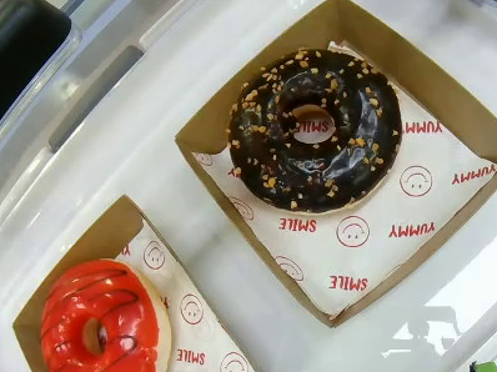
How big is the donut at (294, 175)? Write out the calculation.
Actual size: about 9.1 cm
Opposite edges: (227, 130), (400, 130)
Apparent size = 400 - 227 = 173 px
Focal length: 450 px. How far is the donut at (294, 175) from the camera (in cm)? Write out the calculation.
Distance from the camera = focal length * actual size / apparent size = 450 * 9.1 / 173 = 23.7 cm
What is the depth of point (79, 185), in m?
0.292
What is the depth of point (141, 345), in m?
0.236
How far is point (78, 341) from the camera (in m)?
0.244
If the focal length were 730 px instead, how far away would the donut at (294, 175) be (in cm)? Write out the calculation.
Distance from the camera = focal length * actual size / apparent size = 730 * 9.1 / 173 = 38.4 cm
